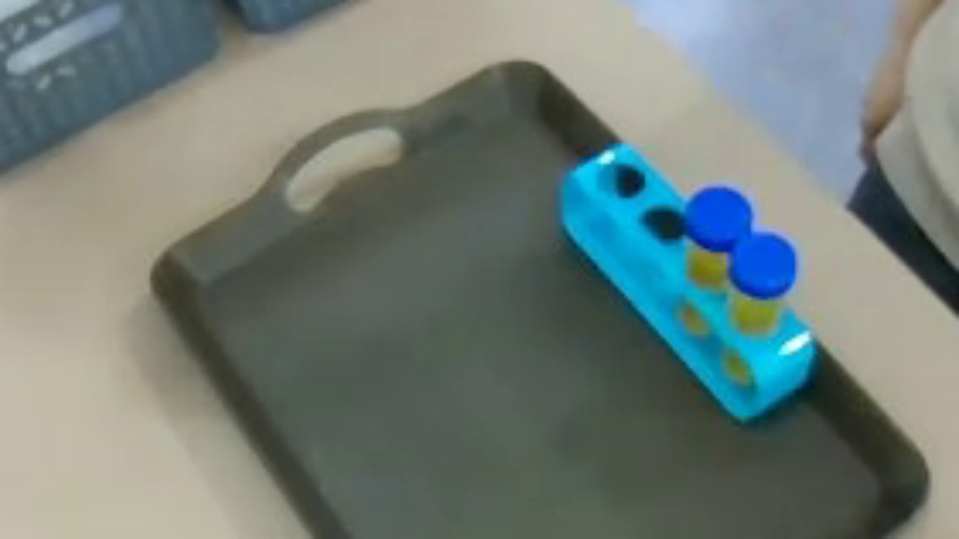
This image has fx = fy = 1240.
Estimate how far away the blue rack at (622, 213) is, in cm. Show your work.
Actual size ≈ 17.2 cm
Edges: (578, 170), (789, 393)
Apparent size = √((789 - 578)² + (393 - 170)²) = 307 px
Distance = focal length · actual size / apparent size = 1240 · 17.2 / 307 = 69.5 cm
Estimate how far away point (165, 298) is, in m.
0.71
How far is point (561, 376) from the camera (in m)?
0.69
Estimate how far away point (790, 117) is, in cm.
195.7
